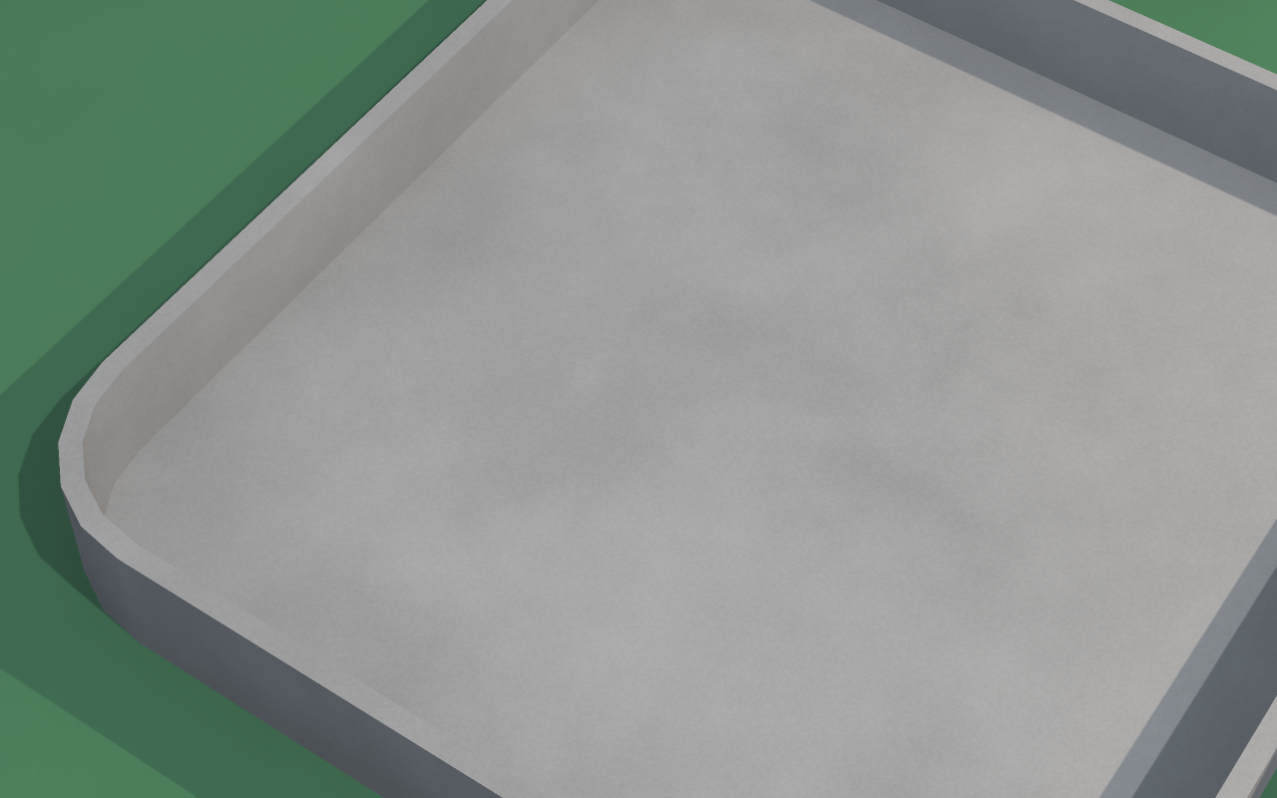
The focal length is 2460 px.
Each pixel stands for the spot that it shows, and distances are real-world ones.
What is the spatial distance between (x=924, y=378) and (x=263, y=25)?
0.192 metres

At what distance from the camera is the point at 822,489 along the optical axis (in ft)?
1.704

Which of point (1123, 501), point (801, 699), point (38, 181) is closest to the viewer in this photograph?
point (801, 699)

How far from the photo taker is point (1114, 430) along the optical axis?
53.1 centimetres

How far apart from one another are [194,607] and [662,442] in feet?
0.366

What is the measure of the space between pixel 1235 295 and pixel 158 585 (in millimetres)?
249

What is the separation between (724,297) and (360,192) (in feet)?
0.279

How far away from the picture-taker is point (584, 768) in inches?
18.75

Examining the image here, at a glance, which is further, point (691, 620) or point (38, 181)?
point (38, 181)

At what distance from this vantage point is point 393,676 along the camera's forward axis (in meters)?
0.488

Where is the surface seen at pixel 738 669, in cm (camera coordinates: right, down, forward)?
(2.0, 5.4, 49.1)

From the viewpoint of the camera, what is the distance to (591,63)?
59.8cm

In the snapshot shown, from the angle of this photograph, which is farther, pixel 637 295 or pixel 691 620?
pixel 637 295

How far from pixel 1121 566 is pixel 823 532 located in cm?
6.2

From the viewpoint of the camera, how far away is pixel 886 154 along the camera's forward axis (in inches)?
22.87

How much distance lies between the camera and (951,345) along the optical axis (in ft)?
1.786

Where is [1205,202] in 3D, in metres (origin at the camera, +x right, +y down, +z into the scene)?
(0.132, -0.046, 0.573)

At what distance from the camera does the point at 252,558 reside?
0.506 metres

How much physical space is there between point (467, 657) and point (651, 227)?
0.123 m

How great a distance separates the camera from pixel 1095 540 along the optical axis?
0.512 metres

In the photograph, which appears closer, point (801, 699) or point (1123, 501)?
point (801, 699)

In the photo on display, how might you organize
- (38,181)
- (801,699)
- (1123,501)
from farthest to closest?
(38,181) > (1123,501) > (801,699)

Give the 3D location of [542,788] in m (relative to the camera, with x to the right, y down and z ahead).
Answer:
(-0.019, 0.075, 0.473)
